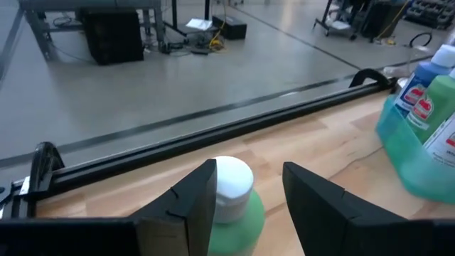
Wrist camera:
Question: How far must you still advance to be level with the bottle at (x=430, y=68)? No need to be exact. Answer in a sentence.
Answer: For the fingertips to be even with the bottle at (x=430, y=68), the arm must advance 25 centimetres.

Question: So is the bottle at (x=430, y=68) left of the fingers, or right of them? Answer in a sentence.
Answer: To center on the bottle at (x=430, y=68), the arm must translate right.

Question: Which vertical adjustment, up or down in the camera picture, aims the jaws straight at the bottle at (x=430, y=68)? Answer in a sentence.
Answer: As shown by the wrist cam, the gripper reaches the bottle at (x=430, y=68) in aim by moving up.

